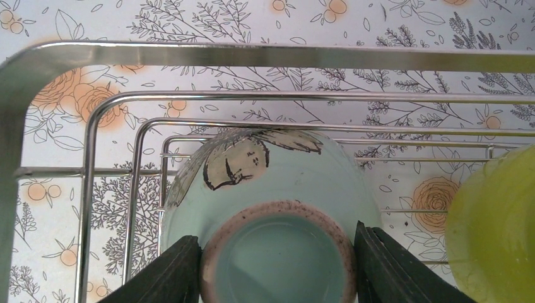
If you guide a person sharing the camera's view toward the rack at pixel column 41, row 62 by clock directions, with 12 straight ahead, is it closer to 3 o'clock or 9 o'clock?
9 o'clock.
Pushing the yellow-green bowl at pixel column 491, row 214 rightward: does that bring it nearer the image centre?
No.
